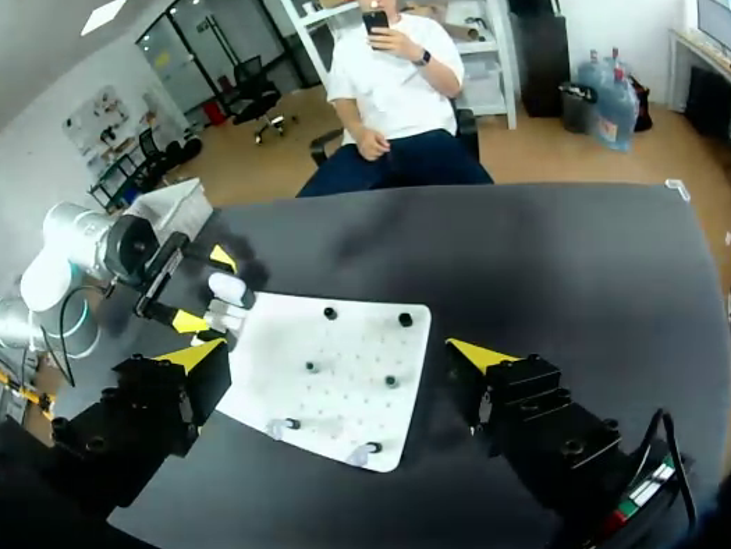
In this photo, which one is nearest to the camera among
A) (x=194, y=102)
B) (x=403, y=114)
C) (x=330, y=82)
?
(x=403, y=114)

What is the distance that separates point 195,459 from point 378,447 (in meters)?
0.22

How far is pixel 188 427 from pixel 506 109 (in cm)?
199.0

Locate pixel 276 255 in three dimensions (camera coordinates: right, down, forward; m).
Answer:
(-0.126, -0.026, 0.406)

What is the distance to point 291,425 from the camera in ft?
0.78

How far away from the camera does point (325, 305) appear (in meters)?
0.32

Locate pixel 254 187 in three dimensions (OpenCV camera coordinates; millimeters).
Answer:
(-885, -683, 2158)

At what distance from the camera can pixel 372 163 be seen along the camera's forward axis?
0.89 meters

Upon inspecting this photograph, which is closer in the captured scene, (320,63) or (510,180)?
(510,180)

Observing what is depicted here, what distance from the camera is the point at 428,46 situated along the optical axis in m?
0.79

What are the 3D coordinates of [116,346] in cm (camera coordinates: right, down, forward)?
(-48.0, 15.9, 41.3)

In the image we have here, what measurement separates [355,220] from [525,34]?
5.761 ft

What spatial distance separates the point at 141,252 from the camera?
291 millimetres

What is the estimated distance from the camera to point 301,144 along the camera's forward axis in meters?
2.33

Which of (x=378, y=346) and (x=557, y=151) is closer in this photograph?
(x=378, y=346)

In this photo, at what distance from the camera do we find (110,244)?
253 mm

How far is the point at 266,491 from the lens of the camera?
0.22 meters

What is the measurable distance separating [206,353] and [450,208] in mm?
324

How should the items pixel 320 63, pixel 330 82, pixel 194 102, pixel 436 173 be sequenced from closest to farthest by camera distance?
pixel 436 173 < pixel 330 82 < pixel 320 63 < pixel 194 102

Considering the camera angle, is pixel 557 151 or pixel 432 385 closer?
pixel 432 385

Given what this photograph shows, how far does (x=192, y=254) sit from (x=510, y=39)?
6.812 ft

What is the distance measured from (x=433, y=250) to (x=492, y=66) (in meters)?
1.72

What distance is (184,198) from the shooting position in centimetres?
48.0
